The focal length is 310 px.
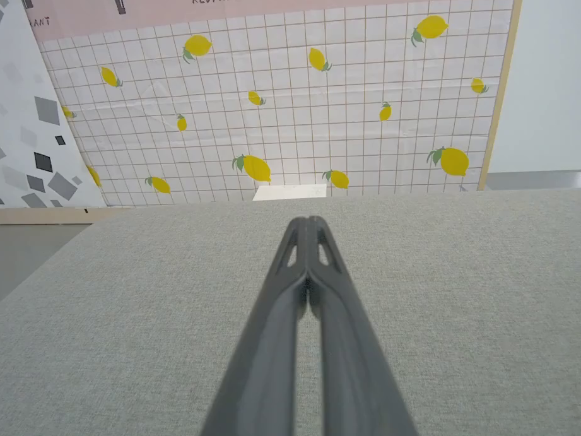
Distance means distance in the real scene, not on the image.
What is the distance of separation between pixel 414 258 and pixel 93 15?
3.302 ft

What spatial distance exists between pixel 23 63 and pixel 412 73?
1.125 meters

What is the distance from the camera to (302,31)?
0.772 meters

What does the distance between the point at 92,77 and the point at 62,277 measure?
2.562 ft

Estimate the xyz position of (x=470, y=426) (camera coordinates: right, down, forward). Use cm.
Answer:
(10.8, 12.6, 18.5)

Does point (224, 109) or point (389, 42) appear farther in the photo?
point (224, 109)

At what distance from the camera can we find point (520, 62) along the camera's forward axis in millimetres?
904

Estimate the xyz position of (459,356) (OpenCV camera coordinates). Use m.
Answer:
(0.119, 0.098, 0.219)

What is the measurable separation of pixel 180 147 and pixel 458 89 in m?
0.827

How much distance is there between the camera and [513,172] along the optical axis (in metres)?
1.093

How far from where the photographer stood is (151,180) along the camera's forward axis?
1.064 m

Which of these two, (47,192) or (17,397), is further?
(47,192)

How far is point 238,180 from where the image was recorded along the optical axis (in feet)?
3.369

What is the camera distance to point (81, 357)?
0.866ft

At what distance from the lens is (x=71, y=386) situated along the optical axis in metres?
0.241

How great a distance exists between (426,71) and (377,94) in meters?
0.135

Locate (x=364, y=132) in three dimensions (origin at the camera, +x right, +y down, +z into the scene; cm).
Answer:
(21.3, -25.1, 89.4)

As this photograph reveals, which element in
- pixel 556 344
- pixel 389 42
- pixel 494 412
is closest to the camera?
pixel 494 412

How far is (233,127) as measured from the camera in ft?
3.050

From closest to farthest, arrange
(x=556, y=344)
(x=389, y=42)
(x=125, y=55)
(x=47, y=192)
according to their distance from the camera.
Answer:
(x=556, y=344) → (x=389, y=42) → (x=125, y=55) → (x=47, y=192)

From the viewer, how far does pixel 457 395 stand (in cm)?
19.9

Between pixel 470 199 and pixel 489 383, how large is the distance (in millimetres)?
270
